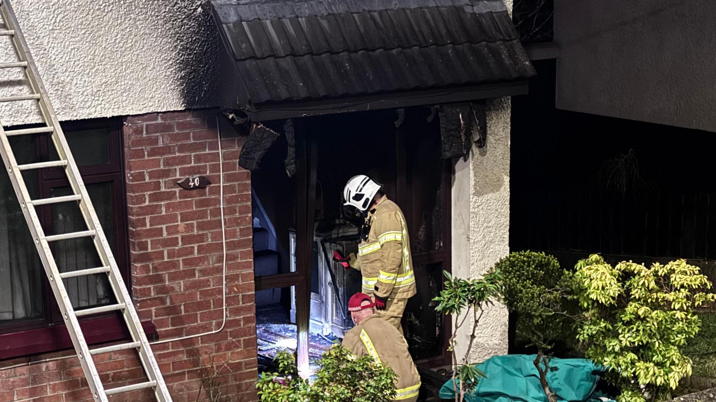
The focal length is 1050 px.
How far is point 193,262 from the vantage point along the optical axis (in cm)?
723

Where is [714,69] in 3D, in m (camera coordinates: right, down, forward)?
(3.78, -1.40, 11.29)

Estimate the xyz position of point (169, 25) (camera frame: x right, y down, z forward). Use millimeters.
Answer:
(-1255, -1172, 6925)

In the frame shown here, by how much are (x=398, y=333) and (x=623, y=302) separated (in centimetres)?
149

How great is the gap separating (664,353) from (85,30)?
4.17 meters

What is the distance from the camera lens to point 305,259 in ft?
26.1

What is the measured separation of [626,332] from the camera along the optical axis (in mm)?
6591

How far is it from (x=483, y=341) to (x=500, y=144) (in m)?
1.55

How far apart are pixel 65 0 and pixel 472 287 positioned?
3133 millimetres

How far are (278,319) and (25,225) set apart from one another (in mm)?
2825

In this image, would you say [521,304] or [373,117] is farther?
[373,117]

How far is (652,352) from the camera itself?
660 cm

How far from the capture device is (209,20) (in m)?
7.02

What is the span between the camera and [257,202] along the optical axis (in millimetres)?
8209

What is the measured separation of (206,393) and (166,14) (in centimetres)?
266

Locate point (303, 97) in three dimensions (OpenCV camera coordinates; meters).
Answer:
(-0.36, -0.68, 6.85)

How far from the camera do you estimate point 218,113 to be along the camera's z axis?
718 cm

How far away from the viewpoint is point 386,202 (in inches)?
298

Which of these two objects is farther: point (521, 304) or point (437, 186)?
point (437, 186)

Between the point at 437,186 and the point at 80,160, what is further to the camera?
the point at 437,186

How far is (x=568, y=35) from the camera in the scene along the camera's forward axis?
13359 millimetres
